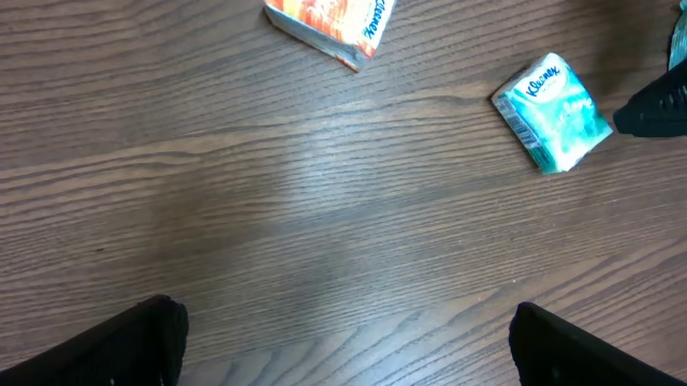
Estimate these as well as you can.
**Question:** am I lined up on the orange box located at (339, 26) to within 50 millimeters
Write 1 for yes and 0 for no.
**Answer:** 0

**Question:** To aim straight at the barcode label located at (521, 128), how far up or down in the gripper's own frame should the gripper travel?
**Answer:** 3 millimeters up.

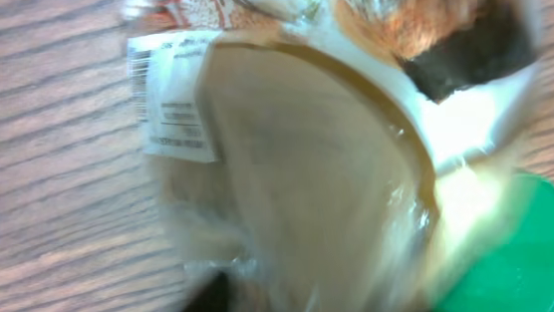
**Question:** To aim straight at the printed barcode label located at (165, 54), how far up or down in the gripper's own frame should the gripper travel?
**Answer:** 58 millimeters up.

